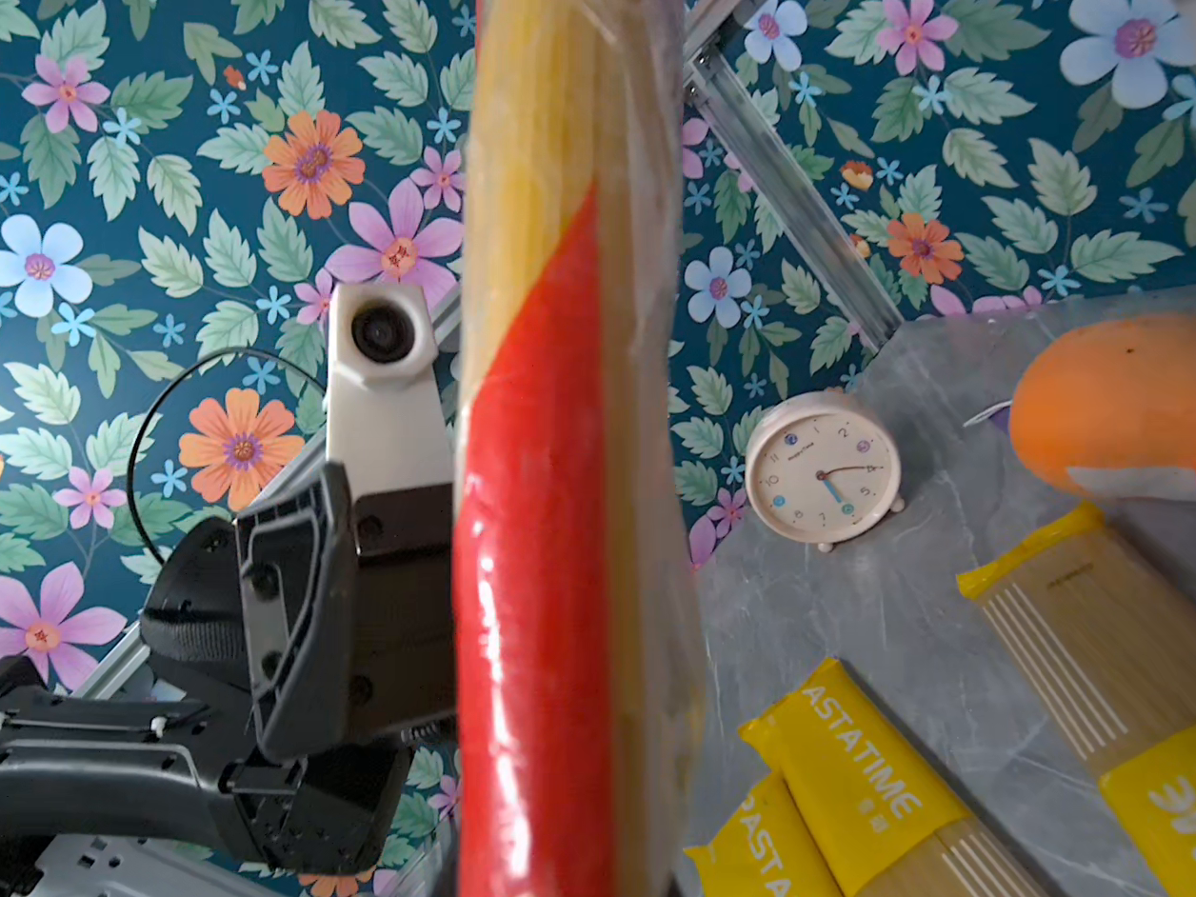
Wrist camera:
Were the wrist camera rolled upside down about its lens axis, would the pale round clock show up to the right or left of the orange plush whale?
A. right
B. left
A
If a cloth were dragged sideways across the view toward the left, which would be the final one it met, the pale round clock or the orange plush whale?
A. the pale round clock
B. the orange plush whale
A
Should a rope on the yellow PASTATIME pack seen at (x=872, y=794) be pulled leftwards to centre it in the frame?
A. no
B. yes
B
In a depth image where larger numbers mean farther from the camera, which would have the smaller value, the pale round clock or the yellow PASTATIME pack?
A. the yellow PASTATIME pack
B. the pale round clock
A
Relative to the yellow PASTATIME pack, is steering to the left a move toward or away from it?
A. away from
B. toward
A
